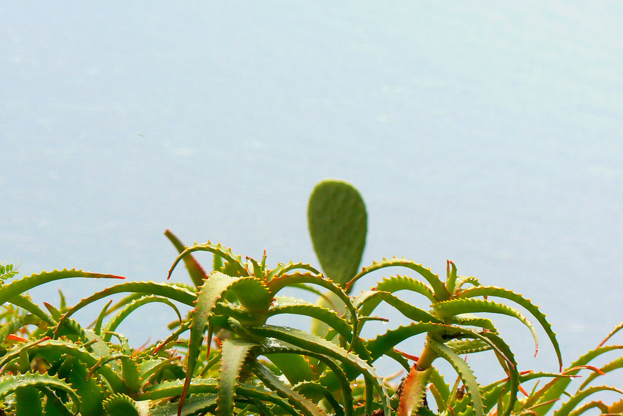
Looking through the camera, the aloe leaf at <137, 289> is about 2.23 metres away.
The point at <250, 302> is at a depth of 2.26 metres.
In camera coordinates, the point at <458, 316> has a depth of 2.45 metres.
